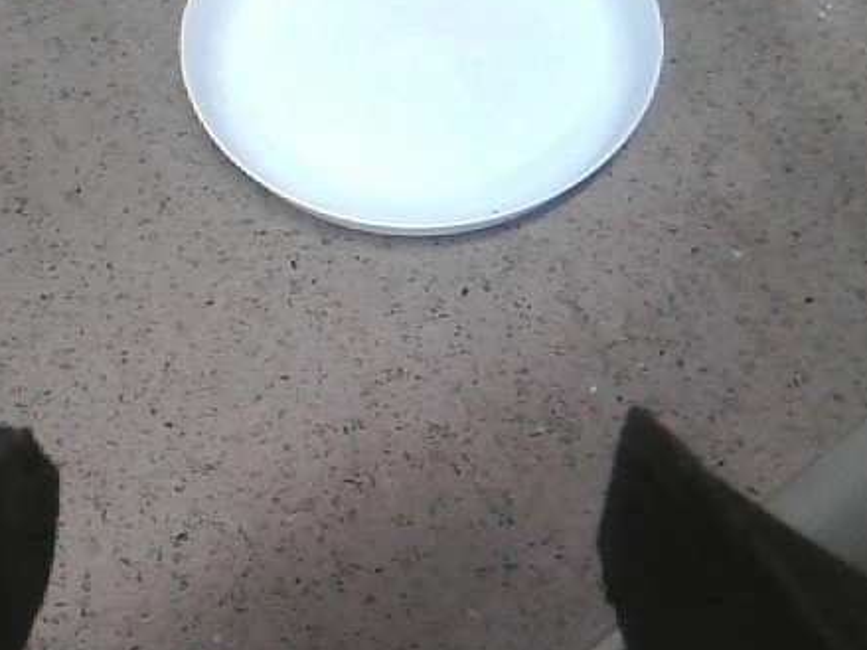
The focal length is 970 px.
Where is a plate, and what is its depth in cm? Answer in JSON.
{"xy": [421, 42], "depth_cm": 38.8}
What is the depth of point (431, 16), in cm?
39.5
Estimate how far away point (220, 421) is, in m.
0.319
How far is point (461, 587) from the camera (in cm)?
29.0
